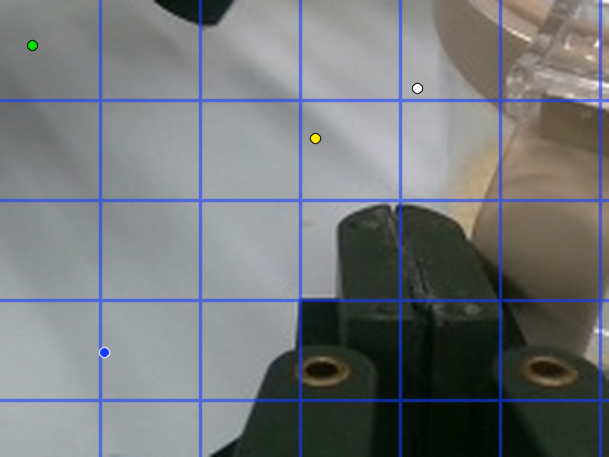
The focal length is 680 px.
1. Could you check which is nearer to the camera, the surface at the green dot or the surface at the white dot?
The surface at the white dot
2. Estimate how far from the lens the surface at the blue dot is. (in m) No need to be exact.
~0.19 m
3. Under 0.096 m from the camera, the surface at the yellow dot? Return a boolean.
False
